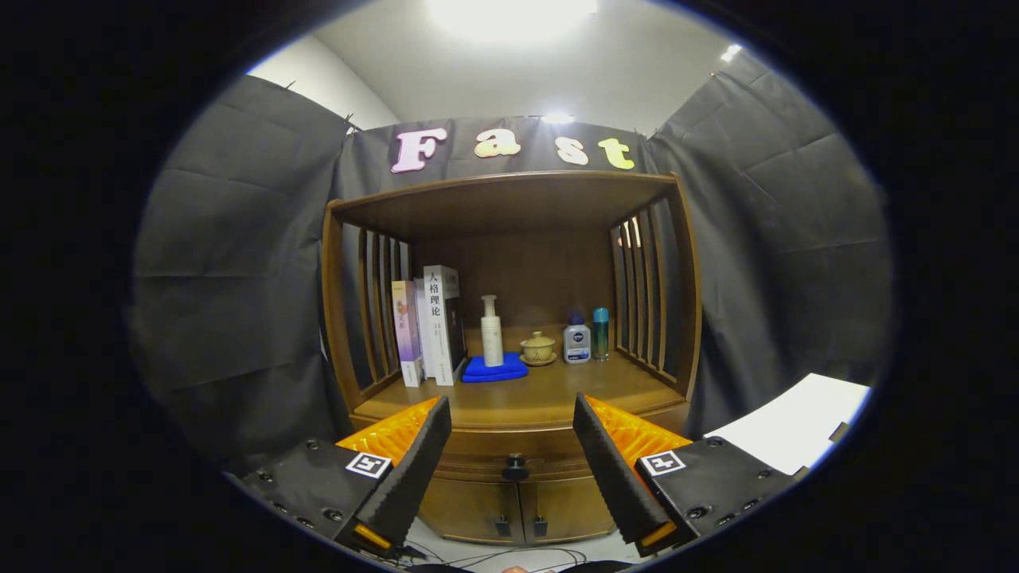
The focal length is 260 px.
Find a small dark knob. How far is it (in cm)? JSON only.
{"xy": [514, 472], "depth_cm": 26.3}
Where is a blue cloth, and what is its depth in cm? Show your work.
Pixel: (511, 371)
Edges: (464, 370), (524, 364)
Size in pixels = √((524 - 464)² + (370 - 364)²) = 60 px
Actual size ≈ 12.3 cm
Depth = focal length × actual size / size in pixels = 260 × 12.3 / 60 = 53.3 cm
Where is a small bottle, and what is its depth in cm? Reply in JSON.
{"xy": [599, 335], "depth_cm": 55.9}
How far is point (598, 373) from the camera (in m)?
0.49
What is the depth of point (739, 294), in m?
0.72
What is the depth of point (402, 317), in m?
0.45
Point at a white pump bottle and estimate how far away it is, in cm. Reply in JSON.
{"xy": [489, 321], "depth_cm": 55.6}
